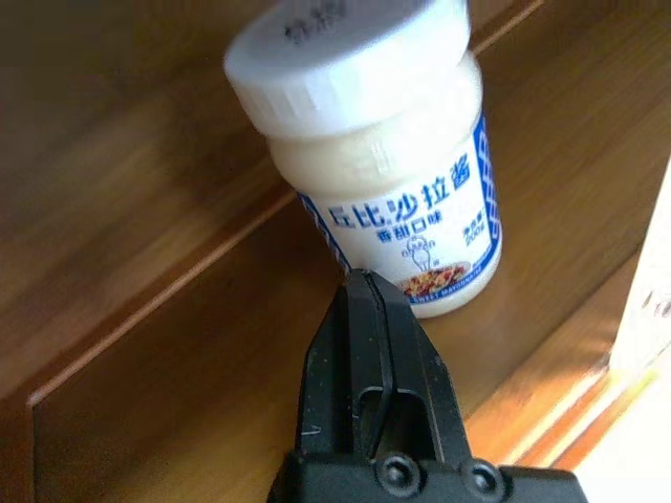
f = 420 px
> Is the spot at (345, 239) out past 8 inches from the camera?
no
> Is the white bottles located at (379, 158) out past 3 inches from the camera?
yes
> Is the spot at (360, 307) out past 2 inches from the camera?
yes
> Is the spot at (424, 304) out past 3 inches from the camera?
yes
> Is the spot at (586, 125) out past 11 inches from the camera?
no
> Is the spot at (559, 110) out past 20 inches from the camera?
no
